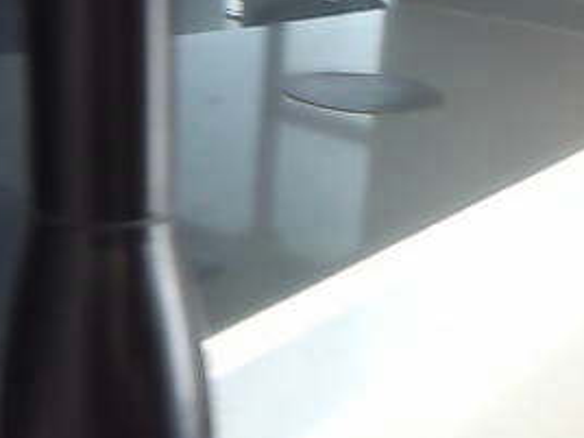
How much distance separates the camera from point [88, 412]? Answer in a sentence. Relative to the camera, point [88, 412] sits at a depth of 182 millimeters.
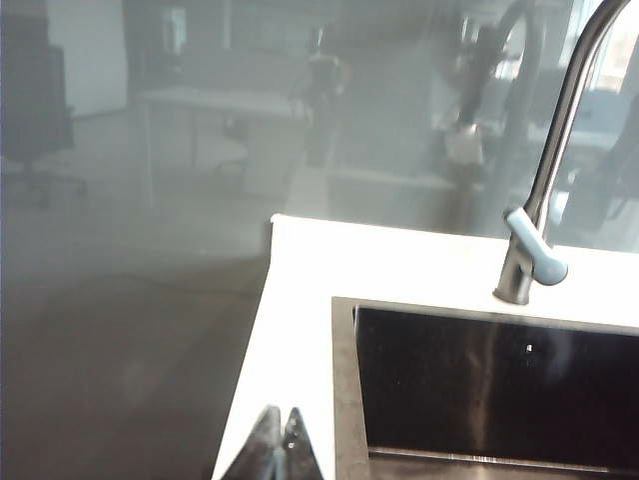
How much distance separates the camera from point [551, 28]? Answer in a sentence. Relative to the camera, point [551, 28] sits at a depth of 569 millimeters.
